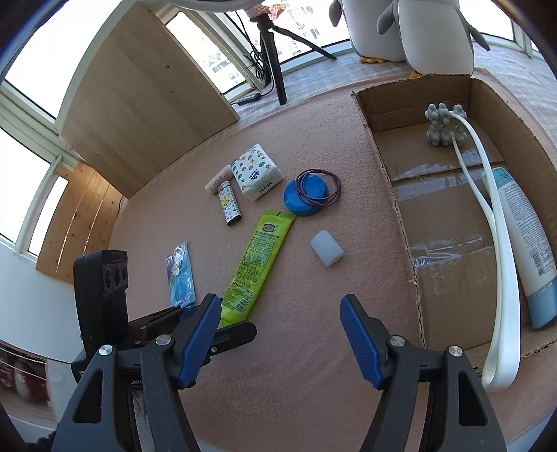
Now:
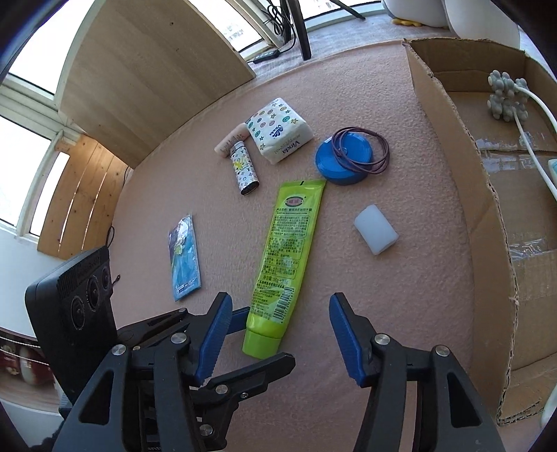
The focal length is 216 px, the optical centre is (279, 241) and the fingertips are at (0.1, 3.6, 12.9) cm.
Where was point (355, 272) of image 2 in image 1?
[313, 281]
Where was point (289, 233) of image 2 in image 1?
[259, 252]
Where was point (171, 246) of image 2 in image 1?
[168, 269]
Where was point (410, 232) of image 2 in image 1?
[354, 248]
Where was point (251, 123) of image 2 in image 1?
[235, 167]
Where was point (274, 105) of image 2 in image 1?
[253, 151]
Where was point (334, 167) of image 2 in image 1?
[296, 202]
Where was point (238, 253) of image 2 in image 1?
[225, 272]
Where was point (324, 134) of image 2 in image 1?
[292, 175]
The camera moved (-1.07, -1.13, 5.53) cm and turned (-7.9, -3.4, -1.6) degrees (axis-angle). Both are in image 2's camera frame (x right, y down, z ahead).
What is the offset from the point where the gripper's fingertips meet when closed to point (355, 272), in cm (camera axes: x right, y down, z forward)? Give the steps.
Match in image 1: (313, 281)
Lens distortion: too large to triangulate
Depth ≈ 14.6 cm
Right of the camera ≈ 5.5 cm
Down from the camera ≈ 2.2 cm
From the fingertips = (right, down, depth) − fingertips = (5.5, 2.2, 14.6) − (0.1, 3.6, 12.9) = (5.4, -1.4, 1.7) cm
If I closed now, would that point be between the fingertips? no
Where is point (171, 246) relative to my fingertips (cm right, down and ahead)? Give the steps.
Match in image 1: (168, 269)
Lens distortion: too large to triangulate
Depth ≈ 27.7 cm
Right of the camera ≈ -15.3 cm
Down from the camera ≈ 0.7 cm
From the fingertips = (right, down, depth) − fingertips = (-15.3, 0.7, 27.7) − (0.1, 3.6, 12.9) = (-15.4, -2.9, 14.8) cm
If I closed now, would that point be between the fingertips? no
